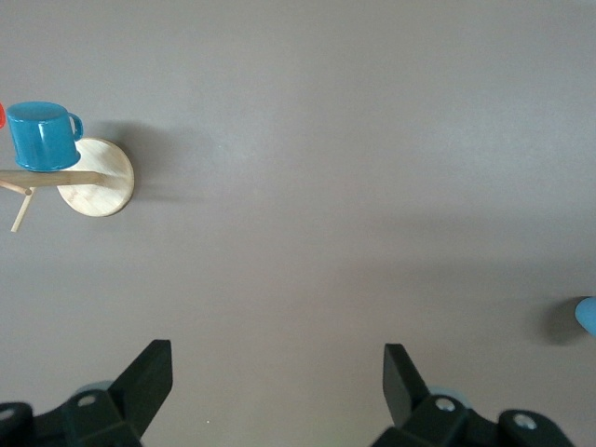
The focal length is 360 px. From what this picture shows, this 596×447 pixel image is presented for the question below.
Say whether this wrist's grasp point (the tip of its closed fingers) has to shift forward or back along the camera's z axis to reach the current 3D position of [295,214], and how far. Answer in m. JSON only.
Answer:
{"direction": "forward", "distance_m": 0.444}

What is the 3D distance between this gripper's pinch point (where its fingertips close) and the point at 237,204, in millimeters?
466

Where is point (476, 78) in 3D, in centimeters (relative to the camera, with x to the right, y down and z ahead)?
(27.7, -23.5, 56.6)

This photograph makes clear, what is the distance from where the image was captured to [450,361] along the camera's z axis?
2.091 feet

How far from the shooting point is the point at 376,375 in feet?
2.120

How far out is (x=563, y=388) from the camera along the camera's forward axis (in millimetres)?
638

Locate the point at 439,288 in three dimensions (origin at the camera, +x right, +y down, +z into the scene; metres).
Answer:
(0.237, 0.104, 0.618)

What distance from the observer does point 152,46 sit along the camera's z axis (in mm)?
576

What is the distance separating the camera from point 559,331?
623 mm

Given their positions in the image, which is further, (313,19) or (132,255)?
(132,255)

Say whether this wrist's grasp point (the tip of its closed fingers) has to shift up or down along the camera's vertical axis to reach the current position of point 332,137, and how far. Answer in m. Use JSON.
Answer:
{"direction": "up", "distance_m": 0.209}

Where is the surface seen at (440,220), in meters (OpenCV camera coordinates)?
(0.232, -0.012, 0.601)

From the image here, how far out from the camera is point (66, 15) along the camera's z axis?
1.884 feet

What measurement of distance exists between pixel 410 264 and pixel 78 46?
2.147 ft

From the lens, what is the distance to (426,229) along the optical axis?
1.982 feet

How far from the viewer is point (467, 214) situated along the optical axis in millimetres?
598

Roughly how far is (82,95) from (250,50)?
288 mm

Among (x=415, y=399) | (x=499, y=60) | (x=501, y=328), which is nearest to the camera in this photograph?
(x=415, y=399)

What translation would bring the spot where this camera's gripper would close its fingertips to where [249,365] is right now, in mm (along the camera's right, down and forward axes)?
(-84, 188, 488)

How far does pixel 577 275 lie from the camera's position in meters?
0.607

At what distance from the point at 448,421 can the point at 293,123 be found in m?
0.539

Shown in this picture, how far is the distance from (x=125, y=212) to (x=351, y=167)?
1.291 ft

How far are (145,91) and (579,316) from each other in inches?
31.89

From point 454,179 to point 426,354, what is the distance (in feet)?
1.014

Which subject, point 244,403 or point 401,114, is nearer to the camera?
point 401,114

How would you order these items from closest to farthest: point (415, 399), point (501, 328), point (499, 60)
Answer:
point (415, 399), point (499, 60), point (501, 328)
